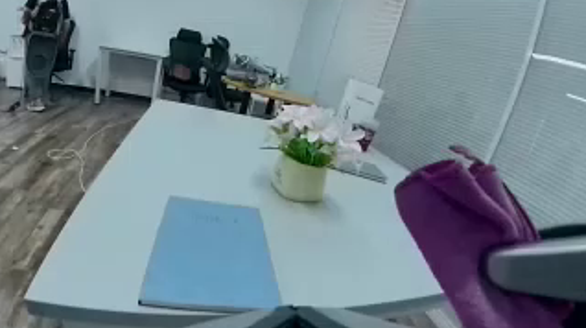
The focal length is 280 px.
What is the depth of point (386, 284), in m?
0.37
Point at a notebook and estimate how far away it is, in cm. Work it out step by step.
Location: (212, 253)
Endpoints: (152, 251), (270, 259)
Apparent size = √((270 − 152)² + (259 − 251)²) = 118 px
Actual size ≈ 14.7 cm
Distance from the camera = focal length × actual size / apparent size = 280 × 14.7 / 118 = 34.9 cm
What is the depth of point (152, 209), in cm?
39.3
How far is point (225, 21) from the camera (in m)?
3.73
